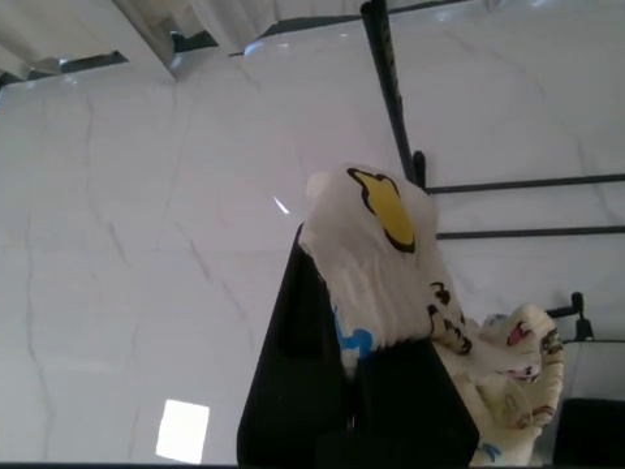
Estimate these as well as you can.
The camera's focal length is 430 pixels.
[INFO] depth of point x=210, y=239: 1.42 meters.
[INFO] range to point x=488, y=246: 1.15 meters.
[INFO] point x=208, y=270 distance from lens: 1.37 meters.
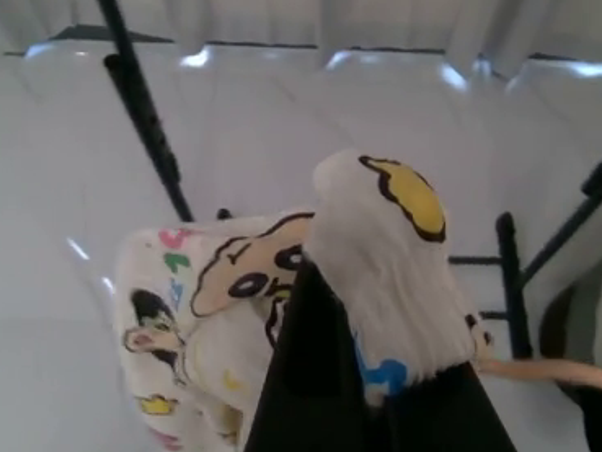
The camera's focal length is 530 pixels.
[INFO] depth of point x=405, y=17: 1.51 meters.
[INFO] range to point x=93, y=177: 1.44 meters.
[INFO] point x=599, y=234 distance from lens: 1.34 meters.
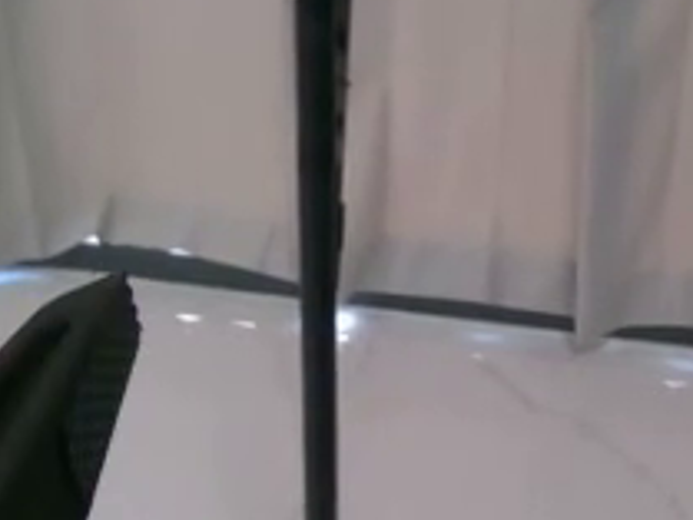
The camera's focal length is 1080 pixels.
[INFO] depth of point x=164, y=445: 1.32 meters.
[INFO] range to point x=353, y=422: 1.37 meters.
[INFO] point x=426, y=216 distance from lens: 1.57 meters.
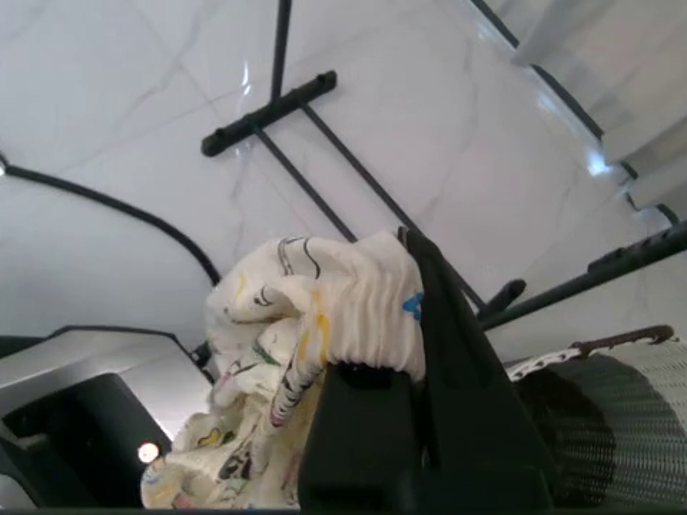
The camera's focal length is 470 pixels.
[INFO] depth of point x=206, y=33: 1.20 meters.
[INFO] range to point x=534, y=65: 1.37 meters.
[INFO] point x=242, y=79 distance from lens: 1.18 meters.
